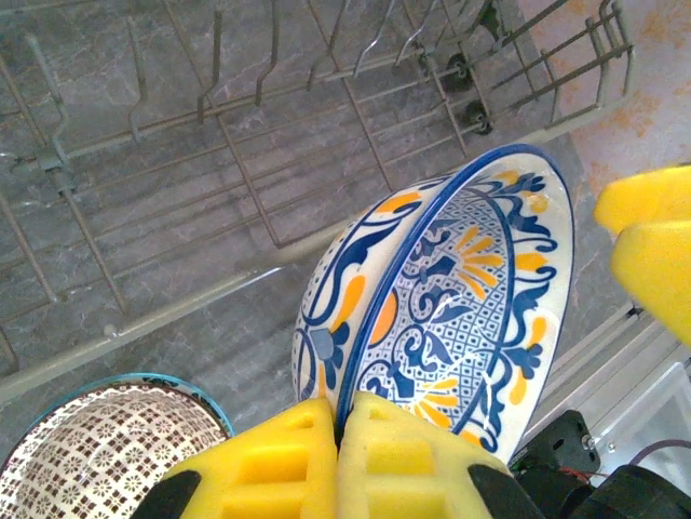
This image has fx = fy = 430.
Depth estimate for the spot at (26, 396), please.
around 26.8 centimetres
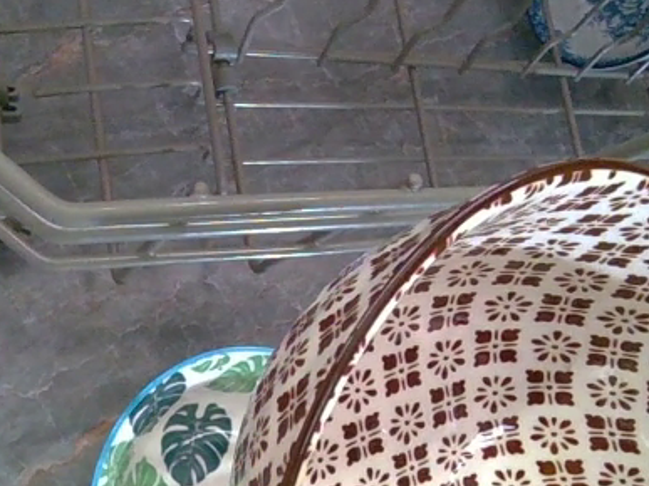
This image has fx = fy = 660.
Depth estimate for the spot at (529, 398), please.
around 15.9 centimetres
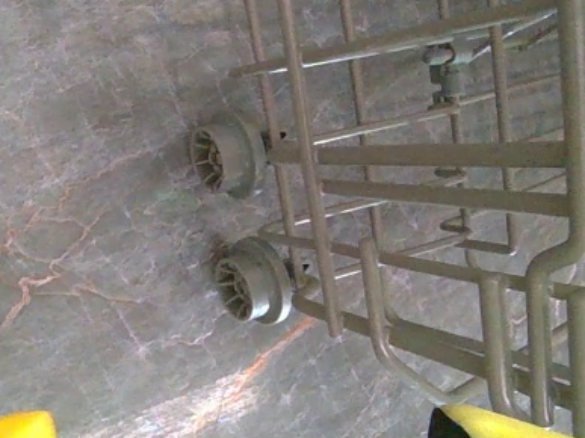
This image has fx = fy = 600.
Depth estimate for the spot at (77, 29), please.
around 20.9 centimetres
